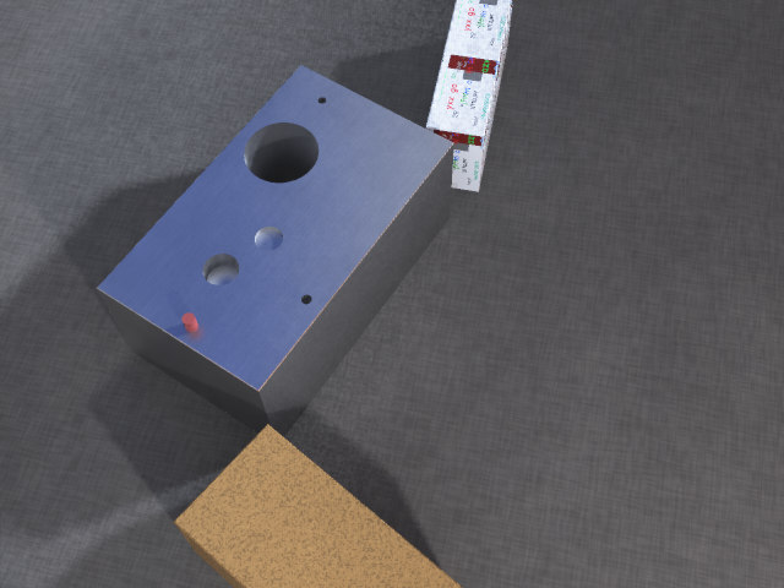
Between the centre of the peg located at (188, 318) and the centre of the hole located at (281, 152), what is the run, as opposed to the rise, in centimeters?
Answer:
12.0 cm.
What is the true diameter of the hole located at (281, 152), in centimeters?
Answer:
4.3 cm.
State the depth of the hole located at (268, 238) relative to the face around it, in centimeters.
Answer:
0.4 cm.
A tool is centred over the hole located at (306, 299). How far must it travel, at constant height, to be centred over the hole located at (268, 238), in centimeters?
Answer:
4.4 cm.
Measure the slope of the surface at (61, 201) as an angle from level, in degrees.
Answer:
0°.
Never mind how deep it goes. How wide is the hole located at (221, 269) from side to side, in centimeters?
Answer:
2.0 cm.
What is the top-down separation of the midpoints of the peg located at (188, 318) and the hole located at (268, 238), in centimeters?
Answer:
6.5 cm.
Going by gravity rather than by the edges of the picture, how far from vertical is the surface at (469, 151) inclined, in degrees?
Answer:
0°.
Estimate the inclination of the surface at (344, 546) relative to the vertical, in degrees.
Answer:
90°.
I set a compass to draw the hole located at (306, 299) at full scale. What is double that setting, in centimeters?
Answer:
0.6 cm.
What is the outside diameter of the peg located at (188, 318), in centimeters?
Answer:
0.7 cm.
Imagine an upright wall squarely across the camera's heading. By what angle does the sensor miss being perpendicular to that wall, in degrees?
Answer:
29°.
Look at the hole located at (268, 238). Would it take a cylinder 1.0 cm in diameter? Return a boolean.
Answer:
True
